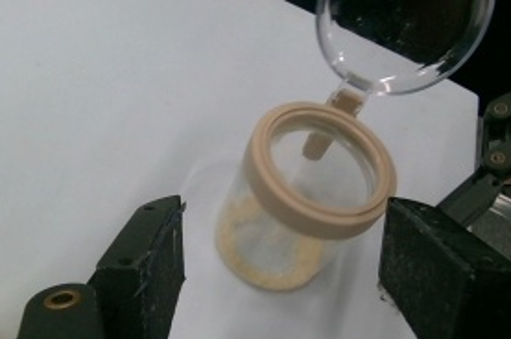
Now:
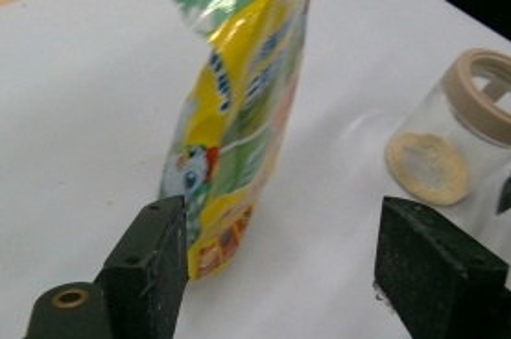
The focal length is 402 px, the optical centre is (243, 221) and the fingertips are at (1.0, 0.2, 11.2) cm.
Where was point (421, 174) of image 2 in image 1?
[260, 259]
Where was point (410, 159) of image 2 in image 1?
[245, 239]
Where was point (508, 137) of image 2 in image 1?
[320, 231]
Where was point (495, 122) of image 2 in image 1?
[299, 217]
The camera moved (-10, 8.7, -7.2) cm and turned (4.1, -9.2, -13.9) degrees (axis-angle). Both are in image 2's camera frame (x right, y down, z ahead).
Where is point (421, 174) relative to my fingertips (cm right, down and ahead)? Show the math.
In image 1: (260, 259)
Lens distortion: small
Corrected for the turn = (260, 259) rotated by (-4.1, 9.2, 13.9) degrees = (312, 300)
Disparity in y = 300 - 174 = 126 px
Pixels from centre = 300 - 221 = 79 px
Depth = (focal length × move down - pixels from centre × move ahead) / disparity = (402 × 8.7 - 79 × (-7.2)) / 126 = (3497.4 - (-568.8)) / 126 = 4066.2 / 126 = 32.3 cm
Right of the camera = (x - centre x) × depth / focal length = (421 - 243) × 32.3 / 402 = 14.3 cm
Down from the camera = (y - centre y) × depth / focal length = (174 - 221) × 32.3 / 402 = -3.8 cm
Offset = (right, down, depth) - fingertips = (14.3, -3.8, 32.3) - (1.0, 0.2, 11.2) = (13.3, -4.0, 21.1) cm
Would the fingertips close on that exact spot? no
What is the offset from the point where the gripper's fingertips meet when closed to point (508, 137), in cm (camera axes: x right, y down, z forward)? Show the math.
In image 1: (320, 231)
Lens distortion: small
Corrected for the turn = (320, 231) rotated by (-4.1, 9.2, 13.9) degrees = (381, 288)
Disparity in y = 288 - 137 = 151 px
Pixels from centre = 288 - 221 = 67 px
Depth = (focal length × move down - pixels from centre × move ahead) / disparity = (402 × 8.7 - 67 × (-7.2)) / 151 = (3497.4 - (-482.4)) / 151 = 3979.8 / 151 = 26.4 cm
Right of the camera ≈ 17.6 cm
Down from the camera ≈ -5.6 cm
Offset = (right, down, depth) - fingertips = (17.6, -5.6, 26.4) - (1.0, 0.2, 11.2) = (16.6, -5.8, 15.2) cm
Would the fingertips close on that exact spot? no
